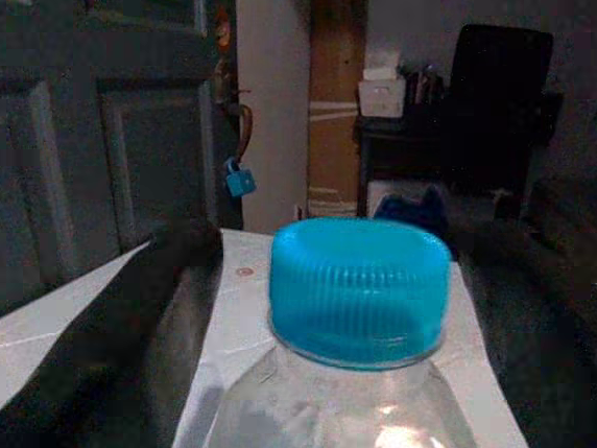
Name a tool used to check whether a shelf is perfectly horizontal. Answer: A spirit level.
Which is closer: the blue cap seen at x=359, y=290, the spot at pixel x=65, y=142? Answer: the blue cap seen at x=359, y=290
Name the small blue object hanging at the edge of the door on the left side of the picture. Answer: It is a blue padlock.
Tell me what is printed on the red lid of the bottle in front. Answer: The lid is blue, not red, with no visible print.
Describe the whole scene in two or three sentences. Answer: A clear bottle with a ridged blue cap stands close to the camera, between two dark gripper fingers and in front of a white surface. Behind it on the left is a dark panelled door with a blue padlock hanging from its latch. In the dim background on the right are a dark desk or table with a white container on it and a black chair-like shape.
